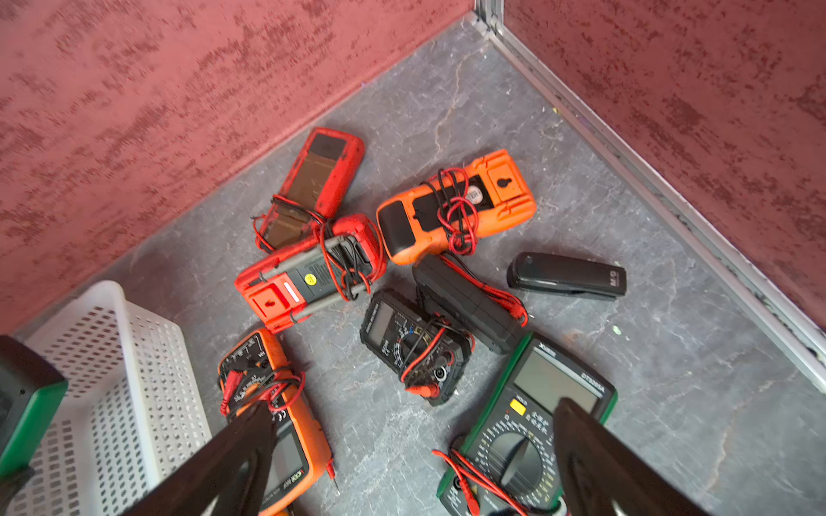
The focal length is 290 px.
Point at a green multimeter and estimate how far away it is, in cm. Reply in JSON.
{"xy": [509, 441], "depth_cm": 25.8}
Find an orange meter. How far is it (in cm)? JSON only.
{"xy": [500, 196], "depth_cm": 31.7}
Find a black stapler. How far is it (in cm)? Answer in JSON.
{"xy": [557, 274], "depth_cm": 27.5}
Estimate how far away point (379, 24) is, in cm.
43.8
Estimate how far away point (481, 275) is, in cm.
33.7
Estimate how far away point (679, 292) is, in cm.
28.2
